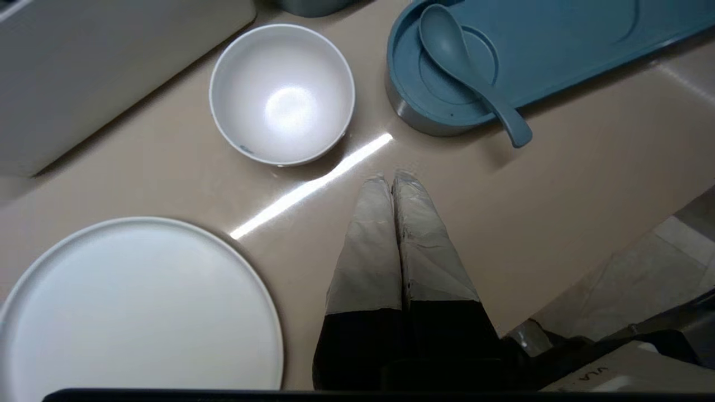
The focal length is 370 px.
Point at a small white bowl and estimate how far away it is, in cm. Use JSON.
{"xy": [281, 90], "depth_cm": 33.7}
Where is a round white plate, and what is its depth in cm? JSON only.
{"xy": [140, 310], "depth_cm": 33.0}
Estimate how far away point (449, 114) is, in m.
0.332
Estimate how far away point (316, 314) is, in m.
0.342
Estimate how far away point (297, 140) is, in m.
0.338
